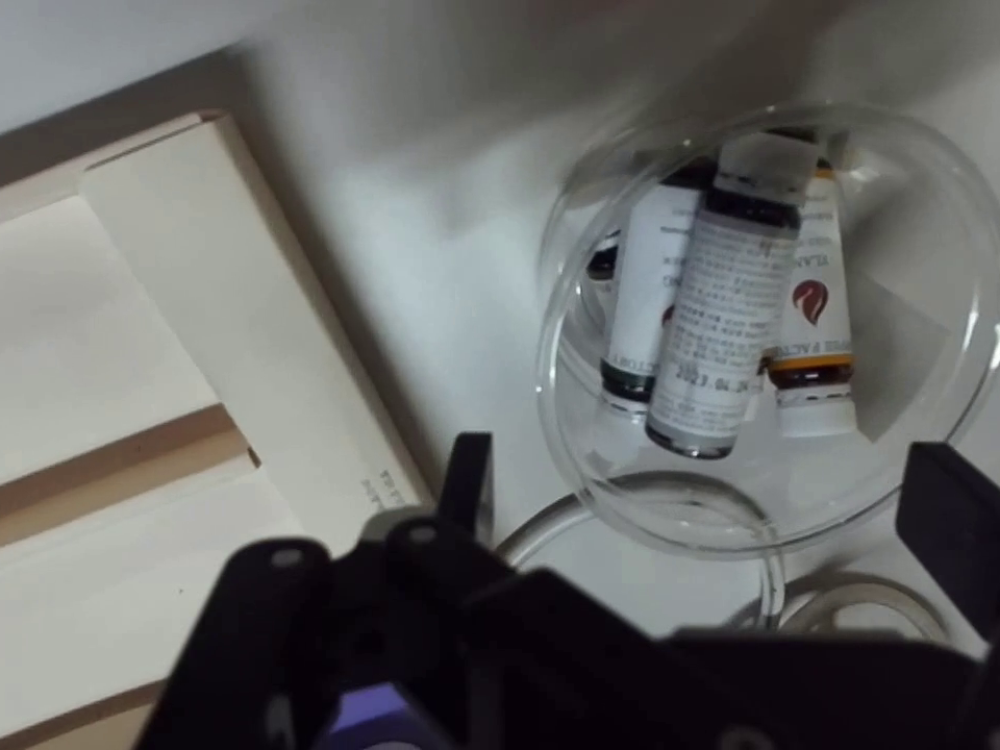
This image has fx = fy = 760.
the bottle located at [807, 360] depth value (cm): 21
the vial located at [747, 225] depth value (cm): 18
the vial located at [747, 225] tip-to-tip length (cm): 8
